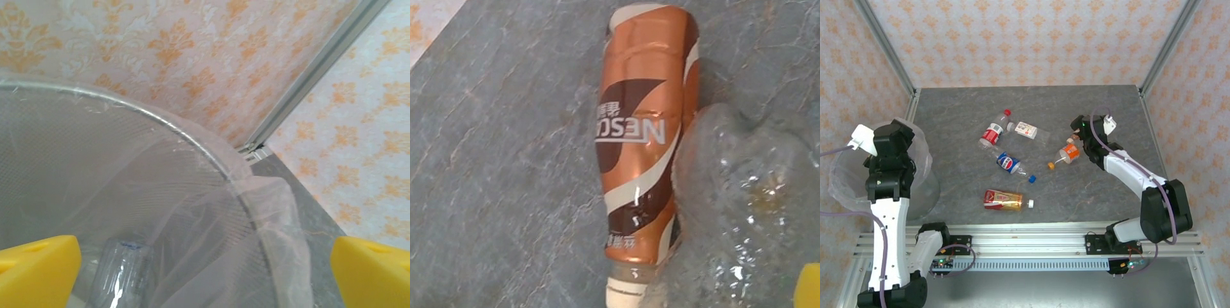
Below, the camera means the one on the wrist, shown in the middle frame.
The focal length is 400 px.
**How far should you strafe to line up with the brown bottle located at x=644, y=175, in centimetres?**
Probably 2.4 centimetres to the right.

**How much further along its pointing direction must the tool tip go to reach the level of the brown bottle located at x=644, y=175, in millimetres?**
Approximately 103 millimetres.

